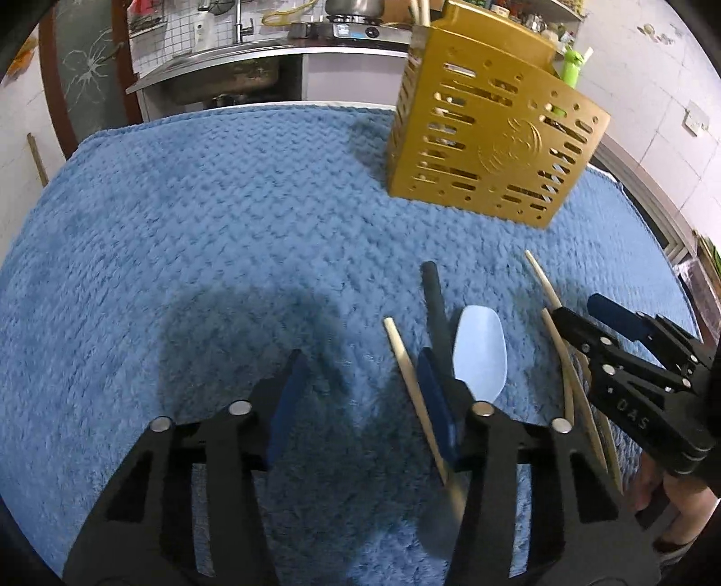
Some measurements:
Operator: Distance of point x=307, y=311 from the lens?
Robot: About 139 mm from the camera.
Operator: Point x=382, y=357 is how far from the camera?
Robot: About 131 mm.
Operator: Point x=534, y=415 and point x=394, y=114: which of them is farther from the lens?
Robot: Point x=394, y=114 sits farther back.
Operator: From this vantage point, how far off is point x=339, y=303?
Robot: 144 mm or so.
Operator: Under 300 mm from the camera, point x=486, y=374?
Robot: Yes.
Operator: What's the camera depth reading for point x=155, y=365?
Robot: Looks like 110 mm.
